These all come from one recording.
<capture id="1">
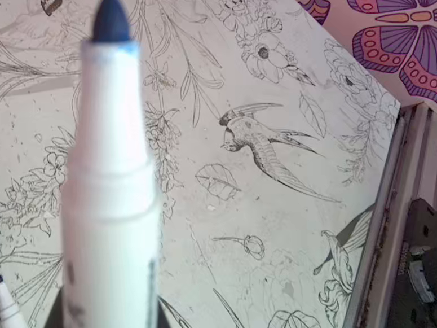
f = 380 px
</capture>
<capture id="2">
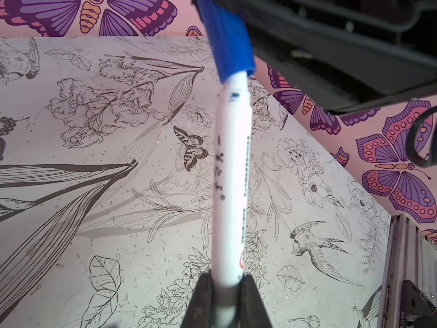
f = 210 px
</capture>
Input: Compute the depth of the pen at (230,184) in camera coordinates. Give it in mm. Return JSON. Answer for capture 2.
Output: {"answer_mm": 75}
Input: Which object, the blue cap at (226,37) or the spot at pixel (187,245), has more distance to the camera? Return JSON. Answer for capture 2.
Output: {"answer": "spot at pixel (187,245)"}
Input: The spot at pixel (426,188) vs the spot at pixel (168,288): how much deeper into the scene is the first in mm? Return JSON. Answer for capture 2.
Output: {"answer_mm": 264}
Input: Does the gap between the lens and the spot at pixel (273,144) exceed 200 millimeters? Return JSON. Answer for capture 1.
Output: {"answer": true}
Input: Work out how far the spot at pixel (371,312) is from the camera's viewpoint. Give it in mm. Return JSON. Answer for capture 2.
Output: {"answer_mm": 346}
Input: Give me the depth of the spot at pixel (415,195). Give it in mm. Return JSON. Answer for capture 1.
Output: {"answer_mm": 574}
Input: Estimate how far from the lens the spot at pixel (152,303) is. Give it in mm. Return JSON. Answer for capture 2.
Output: {"answer_mm": 232}
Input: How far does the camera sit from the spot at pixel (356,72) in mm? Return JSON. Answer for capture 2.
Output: {"answer_mm": 75}
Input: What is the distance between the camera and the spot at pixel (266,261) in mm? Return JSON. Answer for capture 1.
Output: {"answer_mm": 382}
